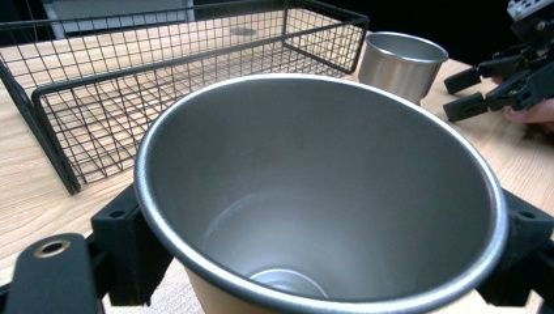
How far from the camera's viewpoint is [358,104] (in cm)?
9.3

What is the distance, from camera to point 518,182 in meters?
0.26

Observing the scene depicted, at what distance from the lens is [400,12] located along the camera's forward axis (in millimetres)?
1181

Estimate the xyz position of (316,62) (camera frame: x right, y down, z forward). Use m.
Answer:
(0.061, -0.147, 0.438)

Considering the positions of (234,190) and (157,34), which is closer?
(234,190)

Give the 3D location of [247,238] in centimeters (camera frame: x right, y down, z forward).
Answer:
(-1.3, 3.6, 12.4)

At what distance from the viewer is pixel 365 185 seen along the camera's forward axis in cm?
10.2

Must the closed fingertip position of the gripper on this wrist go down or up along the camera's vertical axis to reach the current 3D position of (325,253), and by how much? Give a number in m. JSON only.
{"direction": "down", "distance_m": 0.036}

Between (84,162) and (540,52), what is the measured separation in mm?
449

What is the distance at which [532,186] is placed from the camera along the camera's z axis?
0.26 metres

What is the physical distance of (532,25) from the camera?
27.9 cm

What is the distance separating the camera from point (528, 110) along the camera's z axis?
0.953 feet

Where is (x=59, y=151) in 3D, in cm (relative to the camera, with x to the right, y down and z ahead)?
(-13.7, -0.4, 17.7)

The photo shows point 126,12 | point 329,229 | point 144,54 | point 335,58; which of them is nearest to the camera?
point 329,229

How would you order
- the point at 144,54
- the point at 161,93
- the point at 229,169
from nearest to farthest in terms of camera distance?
the point at 229,169, the point at 161,93, the point at 144,54

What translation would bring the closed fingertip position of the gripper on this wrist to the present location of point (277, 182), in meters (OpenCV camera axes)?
(-0.009, 0.003, 0.002)

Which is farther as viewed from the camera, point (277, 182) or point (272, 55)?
point (272, 55)

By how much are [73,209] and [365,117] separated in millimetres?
200

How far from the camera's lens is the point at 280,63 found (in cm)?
41.7

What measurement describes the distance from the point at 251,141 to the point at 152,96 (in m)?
0.26

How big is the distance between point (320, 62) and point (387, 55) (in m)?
0.20

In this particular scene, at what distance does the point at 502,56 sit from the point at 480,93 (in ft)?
0.34

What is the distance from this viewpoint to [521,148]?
30.9 cm

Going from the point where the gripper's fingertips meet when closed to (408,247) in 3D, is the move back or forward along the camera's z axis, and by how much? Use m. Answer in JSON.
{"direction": "back", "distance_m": 0.027}

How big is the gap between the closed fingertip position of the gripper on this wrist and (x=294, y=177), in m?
0.003

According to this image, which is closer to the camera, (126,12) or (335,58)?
(335,58)

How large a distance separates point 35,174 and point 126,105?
4.29 inches
